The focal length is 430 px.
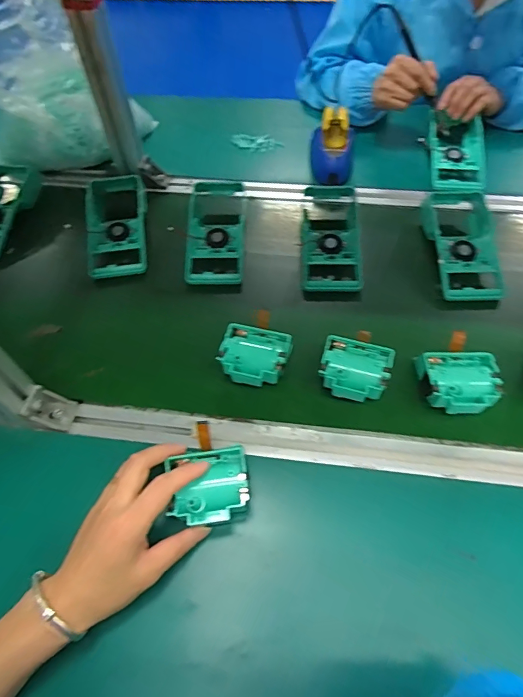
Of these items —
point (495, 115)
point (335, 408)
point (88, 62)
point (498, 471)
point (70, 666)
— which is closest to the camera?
point (70, 666)

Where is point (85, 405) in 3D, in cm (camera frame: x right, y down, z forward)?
(-20.0, 6.5, 48.6)

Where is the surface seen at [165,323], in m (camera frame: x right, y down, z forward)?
(-0.129, -0.033, 0.576)

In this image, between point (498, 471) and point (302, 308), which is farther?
point (302, 308)

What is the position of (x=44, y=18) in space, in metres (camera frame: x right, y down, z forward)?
(-0.298, -0.453, 0.586)

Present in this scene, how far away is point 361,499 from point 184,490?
17.8cm

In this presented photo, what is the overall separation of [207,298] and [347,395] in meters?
0.252

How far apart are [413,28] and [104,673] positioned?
3.519ft

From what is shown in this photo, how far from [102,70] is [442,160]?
54.5 cm

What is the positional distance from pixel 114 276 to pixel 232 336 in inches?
8.85

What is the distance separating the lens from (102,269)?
1.979ft

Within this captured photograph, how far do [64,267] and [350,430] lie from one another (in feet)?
1.847

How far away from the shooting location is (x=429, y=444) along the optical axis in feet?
1.500

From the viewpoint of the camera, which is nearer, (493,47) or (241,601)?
(241,601)

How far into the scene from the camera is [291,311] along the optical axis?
0.638 m

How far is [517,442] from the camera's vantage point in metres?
0.487

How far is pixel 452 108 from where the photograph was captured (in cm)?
74.0

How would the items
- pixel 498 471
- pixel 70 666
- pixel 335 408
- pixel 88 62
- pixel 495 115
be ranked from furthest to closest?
pixel 495 115 > pixel 88 62 > pixel 335 408 > pixel 498 471 > pixel 70 666

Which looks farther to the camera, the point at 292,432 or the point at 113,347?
the point at 113,347

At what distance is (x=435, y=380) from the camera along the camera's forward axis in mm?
460

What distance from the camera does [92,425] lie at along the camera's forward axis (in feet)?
1.582

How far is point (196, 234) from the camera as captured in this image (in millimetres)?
624

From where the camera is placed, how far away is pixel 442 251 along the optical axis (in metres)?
0.602
